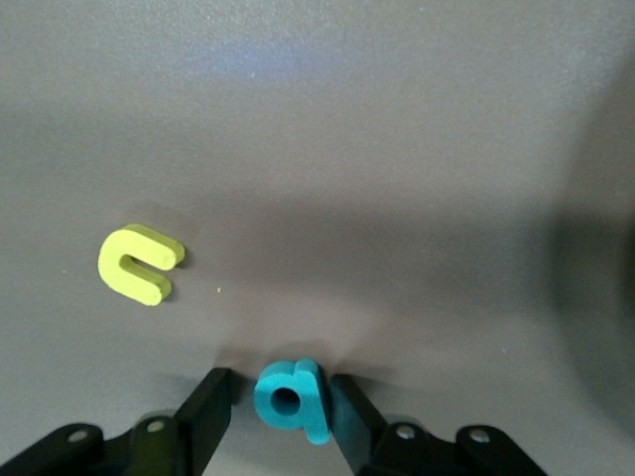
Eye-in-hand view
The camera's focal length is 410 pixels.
Which is farther away in this picture, pixel 335,469 or pixel 343,151? -> I'd go with pixel 335,469.
Please tell me whether pixel 226,107 or pixel 357,463 is farther from the camera. -> It would be pixel 226,107.
distance from camera to pixel 575,431 (millimetres)? -> Somewhere near 147 millimeters.
Kindly provide the distance between pixel 343,151 and pixel 173,180. I need it in millimetres. -> Roughly 56 millimeters in a straight line.
